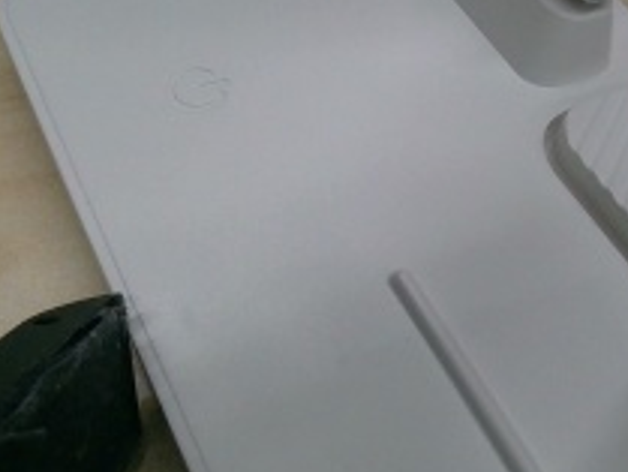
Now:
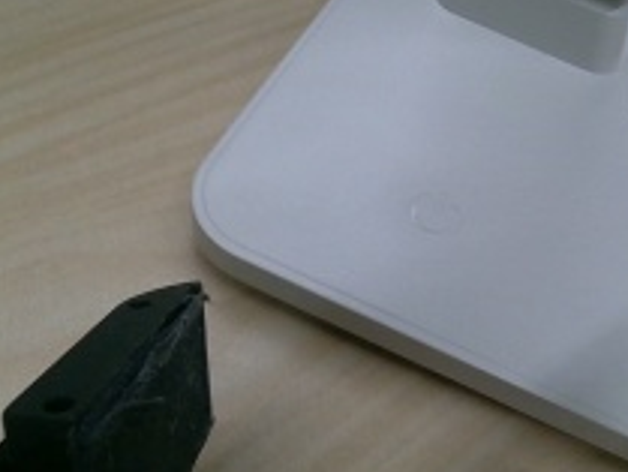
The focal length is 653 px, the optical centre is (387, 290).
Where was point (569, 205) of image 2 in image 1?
[402, 160]
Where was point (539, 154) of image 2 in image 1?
[381, 101]
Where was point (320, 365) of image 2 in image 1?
hidden
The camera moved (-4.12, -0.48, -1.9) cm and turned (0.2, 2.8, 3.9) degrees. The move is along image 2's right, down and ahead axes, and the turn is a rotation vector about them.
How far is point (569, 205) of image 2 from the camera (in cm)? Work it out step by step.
Same point in image 1: (402, 160)
Lens distortion: small
Without the rotation = (402, 160) rotated by (-0.2, -2.8, -3.9) degrees = (361, 163)
Disparity in x = 361 - 569 = -208 px
Pixels from centre = 361 - 387 = -26 px
Depth = (focal length * move right - pixels from centre * move ahead) / disparity = (653 * (-4.12) - (-26) * (-1.9)) / (-208) = (-2690.36 - 49.4) / (-208) = -2739.76 / (-208) = 13.2 cm
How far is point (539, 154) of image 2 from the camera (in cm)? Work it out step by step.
Same point in image 1: (381, 101)
Lens distortion: small
Without the rotation = (381, 101) rotated by (-0.2, -2.8, -3.9) degrees = (336, 105)
Disparity in x = 336 - 539 = -203 px
Pixels from centre = 336 - 387 = -51 px
Depth = (focal length * move right - pixels from centre * move ahead) / disparity = (653 * (-4.12) - (-51) * (-1.9)) / (-203) = (-2690.36 - 96.9) / (-203) = -2787.26 / (-203) = 13.7 cm
